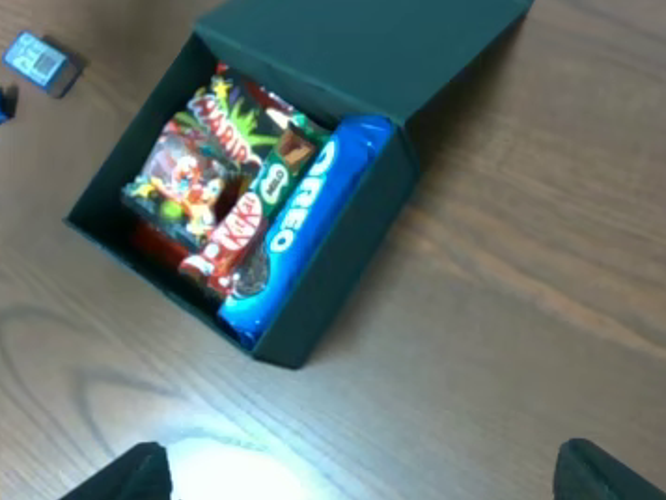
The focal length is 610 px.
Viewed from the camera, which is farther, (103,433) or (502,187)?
(103,433)

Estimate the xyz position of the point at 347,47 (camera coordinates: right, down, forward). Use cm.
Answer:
(1.2, -14.9, 44.9)

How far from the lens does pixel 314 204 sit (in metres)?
0.404

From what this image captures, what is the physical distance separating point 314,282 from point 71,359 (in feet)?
0.822

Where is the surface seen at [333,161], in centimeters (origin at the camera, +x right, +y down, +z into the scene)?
(0.1, -5.9, 41.0)

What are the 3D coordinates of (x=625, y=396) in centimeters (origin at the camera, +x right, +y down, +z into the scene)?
(19.0, 9.5, 38.2)

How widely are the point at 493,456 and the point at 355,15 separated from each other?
13.42 inches

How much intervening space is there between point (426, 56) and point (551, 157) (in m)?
0.118

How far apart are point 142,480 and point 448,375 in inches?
14.03

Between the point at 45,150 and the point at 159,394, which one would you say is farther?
the point at 45,150

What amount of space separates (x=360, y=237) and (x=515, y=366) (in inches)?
5.50

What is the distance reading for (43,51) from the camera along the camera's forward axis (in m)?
0.609

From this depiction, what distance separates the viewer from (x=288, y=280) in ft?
1.308

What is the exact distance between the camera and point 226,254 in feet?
1.377

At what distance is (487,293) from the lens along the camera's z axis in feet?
1.407

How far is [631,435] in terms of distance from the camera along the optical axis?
1.227ft

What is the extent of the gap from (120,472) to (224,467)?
396 millimetres

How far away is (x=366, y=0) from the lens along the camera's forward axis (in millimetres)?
488

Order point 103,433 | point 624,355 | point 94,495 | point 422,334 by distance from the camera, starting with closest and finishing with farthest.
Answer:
point 94,495 < point 624,355 < point 422,334 < point 103,433

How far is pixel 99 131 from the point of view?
0.586 m

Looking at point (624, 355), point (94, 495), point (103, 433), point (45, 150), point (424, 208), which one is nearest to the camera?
point (94, 495)

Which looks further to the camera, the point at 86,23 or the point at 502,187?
the point at 86,23

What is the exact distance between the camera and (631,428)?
376mm
